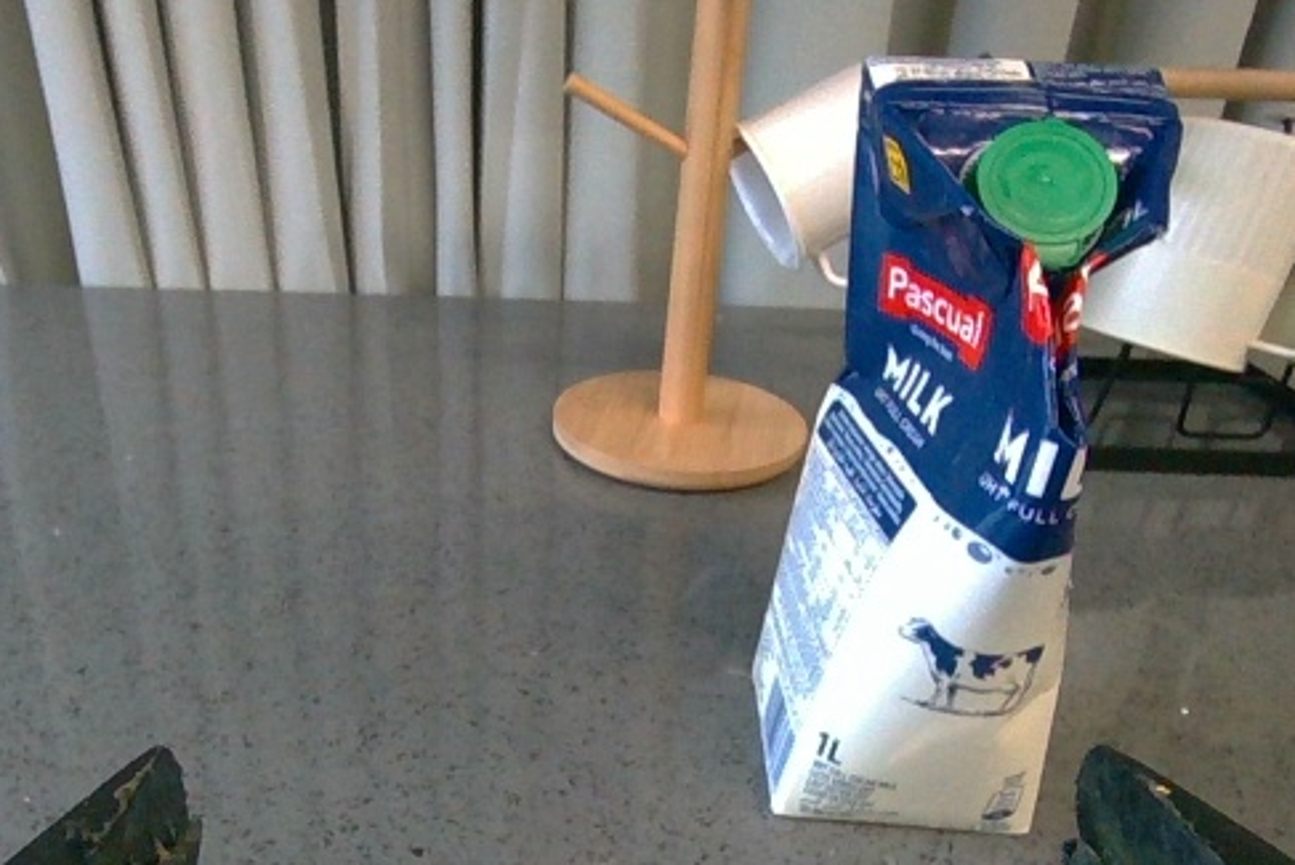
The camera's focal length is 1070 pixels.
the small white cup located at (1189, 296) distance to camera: 0.460 meters.
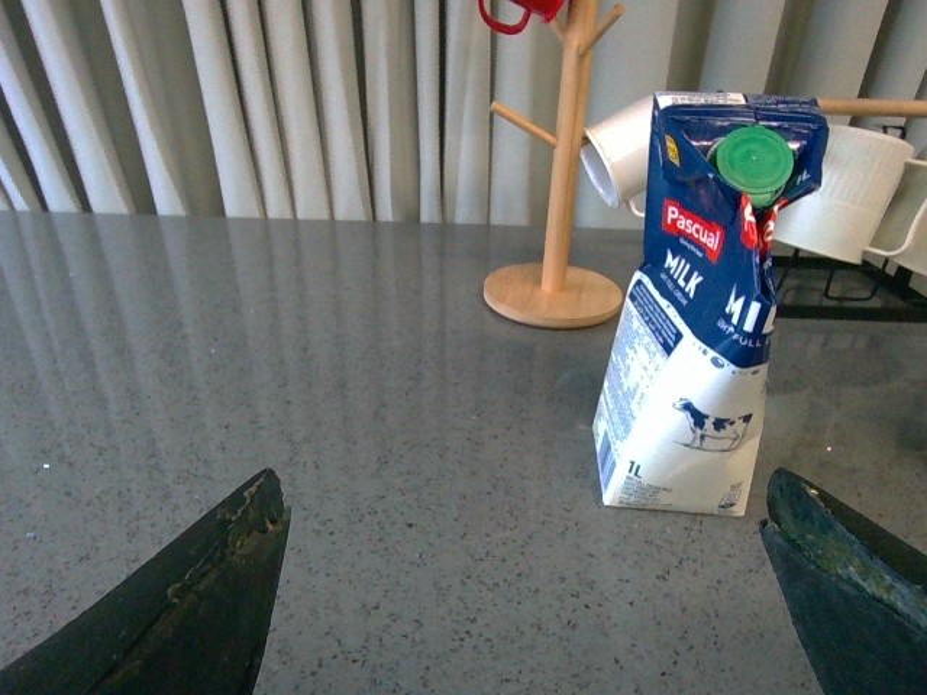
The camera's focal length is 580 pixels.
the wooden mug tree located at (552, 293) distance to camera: 0.524 meters.
